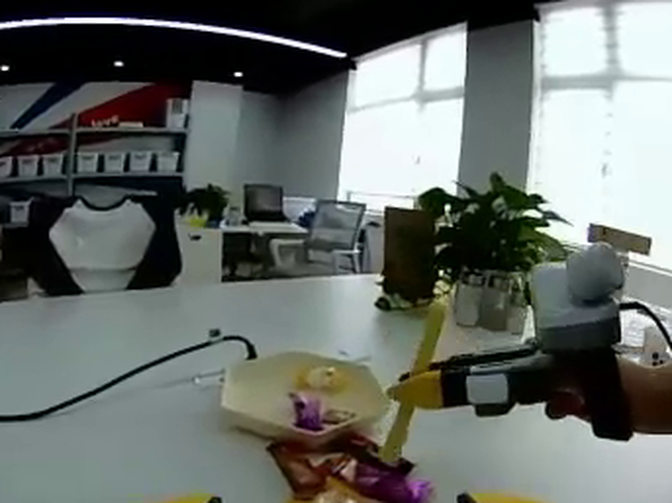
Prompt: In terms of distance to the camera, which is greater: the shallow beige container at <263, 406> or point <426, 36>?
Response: point <426, 36>

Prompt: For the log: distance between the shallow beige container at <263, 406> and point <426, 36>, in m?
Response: 3.63

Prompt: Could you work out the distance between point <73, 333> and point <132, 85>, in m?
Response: 4.91

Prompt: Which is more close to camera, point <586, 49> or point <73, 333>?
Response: point <73, 333>

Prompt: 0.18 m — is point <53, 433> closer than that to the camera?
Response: no

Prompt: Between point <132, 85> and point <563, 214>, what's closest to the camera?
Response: point <563, 214>

